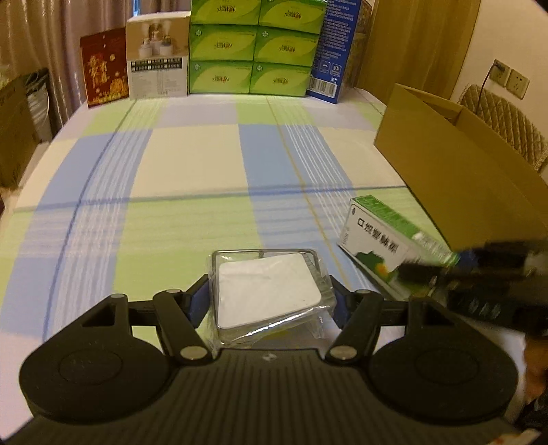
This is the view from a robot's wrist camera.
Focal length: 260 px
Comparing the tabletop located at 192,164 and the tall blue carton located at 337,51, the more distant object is the tall blue carton.
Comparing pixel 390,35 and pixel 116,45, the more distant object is pixel 390,35.
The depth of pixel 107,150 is 12.7 inches.
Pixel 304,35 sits 16.5 inches from the camera.
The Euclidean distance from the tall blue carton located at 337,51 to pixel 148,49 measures 15.4 inches.
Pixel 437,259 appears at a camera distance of 6.4 inches.
